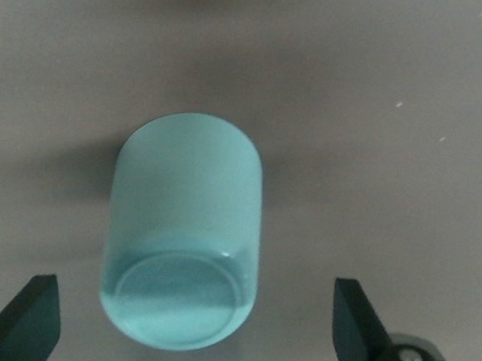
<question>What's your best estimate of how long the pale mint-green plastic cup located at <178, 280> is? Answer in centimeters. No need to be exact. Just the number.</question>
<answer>10</answer>
